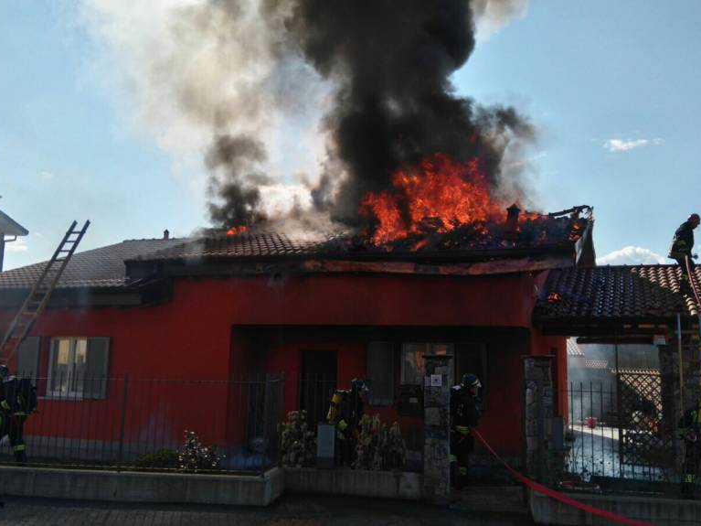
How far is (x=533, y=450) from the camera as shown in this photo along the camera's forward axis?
797 centimetres

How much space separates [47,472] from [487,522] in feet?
19.0

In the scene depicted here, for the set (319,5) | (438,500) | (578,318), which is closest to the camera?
(438,500)

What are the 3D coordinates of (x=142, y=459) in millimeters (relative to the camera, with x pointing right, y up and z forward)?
(-2946, -2782, 9041)

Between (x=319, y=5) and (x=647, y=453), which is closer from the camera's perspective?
(x=647, y=453)

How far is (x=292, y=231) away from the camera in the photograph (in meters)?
13.8

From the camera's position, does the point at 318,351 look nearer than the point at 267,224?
Yes

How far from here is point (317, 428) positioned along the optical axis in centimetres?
870

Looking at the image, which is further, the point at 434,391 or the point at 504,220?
the point at 504,220

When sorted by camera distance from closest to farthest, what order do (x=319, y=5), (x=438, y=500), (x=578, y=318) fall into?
(x=438, y=500), (x=578, y=318), (x=319, y=5)

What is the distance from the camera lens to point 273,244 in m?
12.2

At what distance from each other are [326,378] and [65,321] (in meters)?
5.29

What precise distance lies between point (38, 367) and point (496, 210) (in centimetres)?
973

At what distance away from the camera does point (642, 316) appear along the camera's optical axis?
1060cm

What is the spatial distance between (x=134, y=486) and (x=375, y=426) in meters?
3.24

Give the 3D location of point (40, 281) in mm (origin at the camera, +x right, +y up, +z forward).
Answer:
(-5643, -332, 11710)

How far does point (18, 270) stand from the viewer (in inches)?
598

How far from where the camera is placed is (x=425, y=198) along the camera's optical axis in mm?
12929

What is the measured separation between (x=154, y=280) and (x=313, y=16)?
272 inches

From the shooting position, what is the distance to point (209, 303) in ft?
39.0

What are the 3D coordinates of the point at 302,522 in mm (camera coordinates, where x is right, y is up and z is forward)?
(-558, -3064, 7470)

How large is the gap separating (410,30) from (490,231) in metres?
5.37

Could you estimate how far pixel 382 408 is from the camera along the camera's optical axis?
39.5 ft
